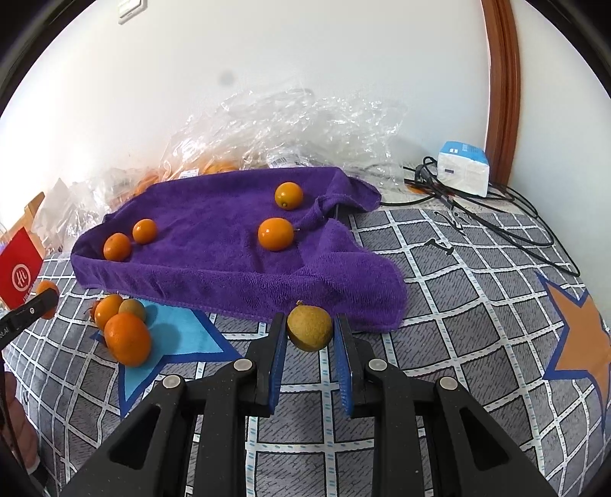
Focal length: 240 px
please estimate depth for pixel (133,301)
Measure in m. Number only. 0.162
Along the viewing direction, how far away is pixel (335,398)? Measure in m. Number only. 0.119
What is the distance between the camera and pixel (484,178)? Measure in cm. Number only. 27.1
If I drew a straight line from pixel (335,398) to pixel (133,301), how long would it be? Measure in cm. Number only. 18.0
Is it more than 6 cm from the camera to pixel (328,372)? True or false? true
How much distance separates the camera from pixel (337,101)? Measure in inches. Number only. 12.4
